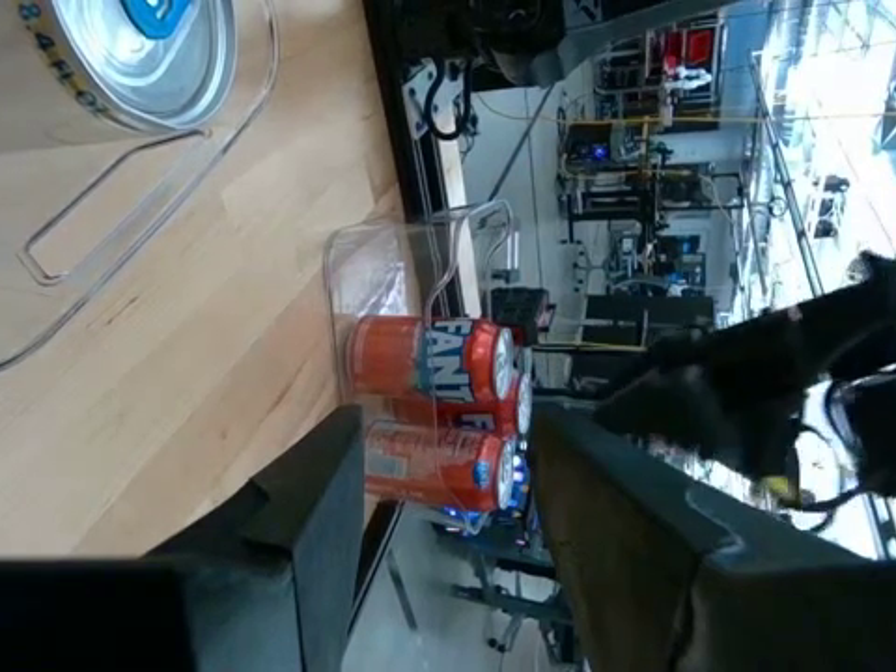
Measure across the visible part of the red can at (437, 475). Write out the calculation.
True span ≈ 6.0 cm
Edge pixels: (435, 505), (442, 429)
Span in pixels = √((442 - 435)² + (505 - 429)²) = 76 px
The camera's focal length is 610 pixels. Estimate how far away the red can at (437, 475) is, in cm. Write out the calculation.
Depth = focal length × true span / span in pixels = 610 × 6.0 / 76 = 48.2 cm
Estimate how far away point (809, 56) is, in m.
3.79
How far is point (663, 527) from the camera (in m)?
0.06
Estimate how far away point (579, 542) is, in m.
0.09
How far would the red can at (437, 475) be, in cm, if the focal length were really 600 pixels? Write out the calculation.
Depth = focal length × true span / span in pixels = 600 × 6.0 / 76 = 47.4 cm
